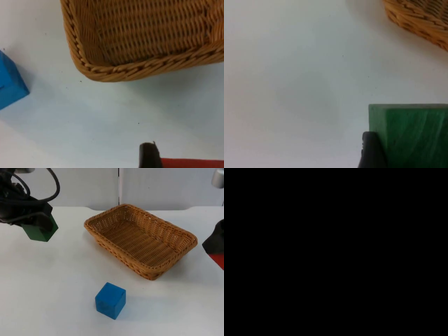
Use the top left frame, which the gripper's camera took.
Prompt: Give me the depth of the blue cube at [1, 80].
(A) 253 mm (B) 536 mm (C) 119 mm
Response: A

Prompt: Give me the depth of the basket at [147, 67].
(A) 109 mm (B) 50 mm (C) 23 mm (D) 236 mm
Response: D

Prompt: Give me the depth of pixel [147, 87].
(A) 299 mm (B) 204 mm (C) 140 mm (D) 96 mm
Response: A

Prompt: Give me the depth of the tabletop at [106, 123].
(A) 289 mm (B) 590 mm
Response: A

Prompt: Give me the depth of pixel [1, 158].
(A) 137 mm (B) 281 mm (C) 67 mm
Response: B

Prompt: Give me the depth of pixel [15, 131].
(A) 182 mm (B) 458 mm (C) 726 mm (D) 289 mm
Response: D

